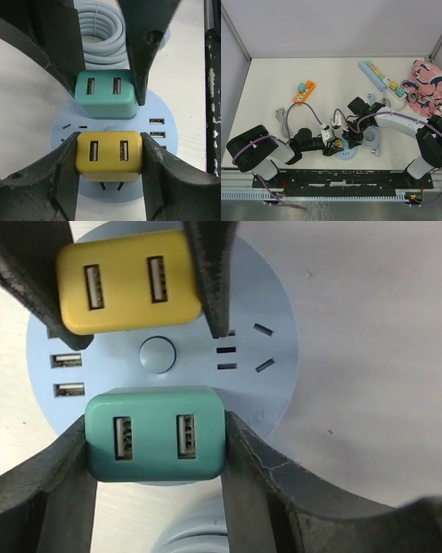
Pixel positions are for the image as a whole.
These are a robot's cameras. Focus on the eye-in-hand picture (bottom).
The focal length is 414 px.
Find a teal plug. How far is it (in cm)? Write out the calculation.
Pixel: (154, 432)
Endpoints: (85, 435), (225, 433)
Apparent size = √((225 - 85)² + (435 - 433)²) = 140 px
True size ≈ 3.9 cm
Depth = focal length · true size / apparent size = 414 · 3.9 / 140 = 11.5 cm
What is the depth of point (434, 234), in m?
0.158
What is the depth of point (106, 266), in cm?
11.2
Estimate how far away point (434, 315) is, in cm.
16.4
